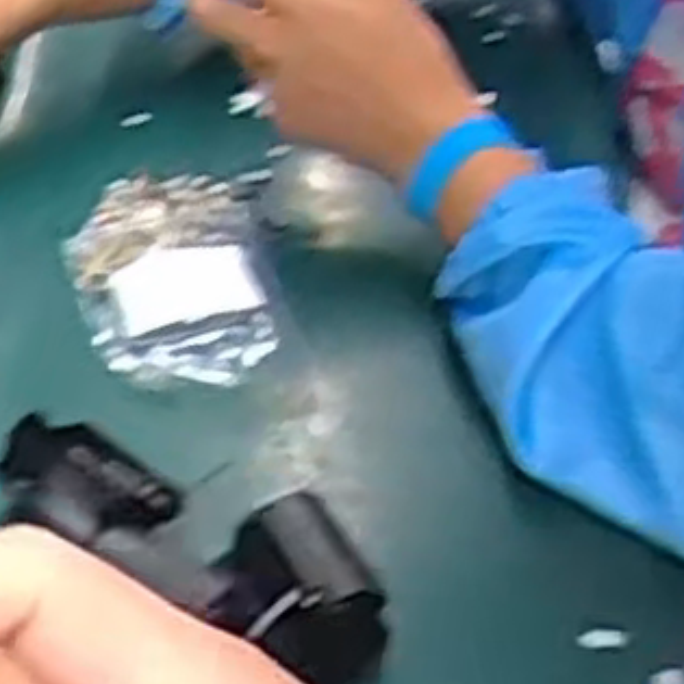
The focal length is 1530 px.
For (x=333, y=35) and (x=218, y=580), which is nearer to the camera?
(x=218, y=580)

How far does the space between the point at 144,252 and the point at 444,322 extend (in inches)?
6.36

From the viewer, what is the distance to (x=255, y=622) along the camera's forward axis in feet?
1.98

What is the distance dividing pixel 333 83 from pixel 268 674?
0.53 metres

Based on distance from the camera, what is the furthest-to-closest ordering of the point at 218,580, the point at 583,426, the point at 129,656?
1. the point at 583,426
2. the point at 218,580
3. the point at 129,656

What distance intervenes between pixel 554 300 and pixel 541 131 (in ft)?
1.03

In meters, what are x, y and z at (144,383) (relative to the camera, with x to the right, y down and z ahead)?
(-0.094, 0.020, 0.723)

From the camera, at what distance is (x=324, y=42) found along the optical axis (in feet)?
2.50

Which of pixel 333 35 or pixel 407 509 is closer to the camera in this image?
pixel 407 509

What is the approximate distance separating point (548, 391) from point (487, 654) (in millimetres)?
121

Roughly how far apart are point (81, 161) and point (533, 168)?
276 mm

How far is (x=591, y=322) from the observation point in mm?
661

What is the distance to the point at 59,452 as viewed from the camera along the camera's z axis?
2.192 feet

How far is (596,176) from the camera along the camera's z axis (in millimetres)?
708

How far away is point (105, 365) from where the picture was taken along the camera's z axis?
73.3 cm

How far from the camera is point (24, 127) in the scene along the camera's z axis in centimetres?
90.7

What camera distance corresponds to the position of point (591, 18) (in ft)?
3.08

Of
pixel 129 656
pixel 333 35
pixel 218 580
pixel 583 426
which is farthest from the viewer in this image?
pixel 333 35

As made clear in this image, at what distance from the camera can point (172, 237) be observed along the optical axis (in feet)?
2.62

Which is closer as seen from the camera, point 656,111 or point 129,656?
point 129,656

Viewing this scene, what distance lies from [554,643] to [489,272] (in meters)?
0.18

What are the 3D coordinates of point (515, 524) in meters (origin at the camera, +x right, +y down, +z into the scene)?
(0.072, 0.077, 0.663)

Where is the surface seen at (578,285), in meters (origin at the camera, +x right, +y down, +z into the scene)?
(0.100, -0.024, 0.669)
